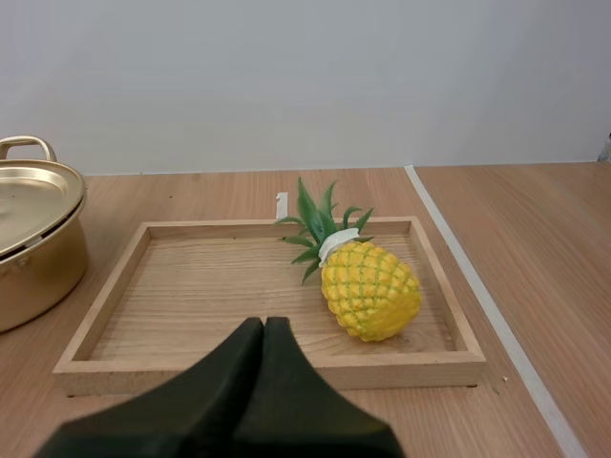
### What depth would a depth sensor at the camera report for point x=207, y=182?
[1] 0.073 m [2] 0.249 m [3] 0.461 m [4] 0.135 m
[3] 0.461 m

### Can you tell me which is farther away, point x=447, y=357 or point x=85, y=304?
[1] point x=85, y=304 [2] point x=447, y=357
[1] point x=85, y=304

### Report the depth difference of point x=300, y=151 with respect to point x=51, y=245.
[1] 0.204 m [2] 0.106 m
[1] 0.204 m

